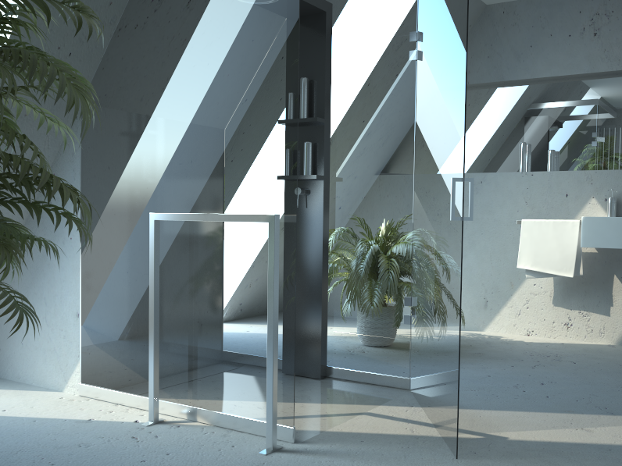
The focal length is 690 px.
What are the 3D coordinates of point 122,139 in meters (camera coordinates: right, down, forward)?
(-0.83, -0.41, 3.09)

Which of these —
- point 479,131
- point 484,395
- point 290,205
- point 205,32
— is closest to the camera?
point 290,205

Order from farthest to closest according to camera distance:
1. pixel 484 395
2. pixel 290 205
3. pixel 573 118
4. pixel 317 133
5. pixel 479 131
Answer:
pixel 479 131
pixel 573 118
pixel 317 133
pixel 484 395
pixel 290 205

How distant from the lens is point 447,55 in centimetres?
270

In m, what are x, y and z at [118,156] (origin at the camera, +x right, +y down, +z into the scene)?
(-0.85, -0.34, 3.11)

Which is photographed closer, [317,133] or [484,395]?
[484,395]

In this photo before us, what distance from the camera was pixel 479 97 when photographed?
544 cm

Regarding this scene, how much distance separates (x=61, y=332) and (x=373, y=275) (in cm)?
155

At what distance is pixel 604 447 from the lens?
8.41ft

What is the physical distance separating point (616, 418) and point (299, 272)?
1.70 metres

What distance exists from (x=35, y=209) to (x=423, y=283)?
1.84 m

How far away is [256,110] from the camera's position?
268 centimetres

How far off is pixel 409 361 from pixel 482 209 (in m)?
2.21

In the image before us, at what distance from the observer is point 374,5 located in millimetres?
3527

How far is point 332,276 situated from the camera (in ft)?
12.1

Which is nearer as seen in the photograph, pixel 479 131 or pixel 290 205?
pixel 290 205

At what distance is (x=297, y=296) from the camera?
3.73 metres

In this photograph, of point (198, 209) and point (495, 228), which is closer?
point (198, 209)

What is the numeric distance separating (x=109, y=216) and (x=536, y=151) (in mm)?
3355

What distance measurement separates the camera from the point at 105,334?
3170 mm

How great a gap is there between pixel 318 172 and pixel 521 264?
2.03 meters

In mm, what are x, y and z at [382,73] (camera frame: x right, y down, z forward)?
(361, -803, 3506)

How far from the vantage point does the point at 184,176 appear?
9.49ft
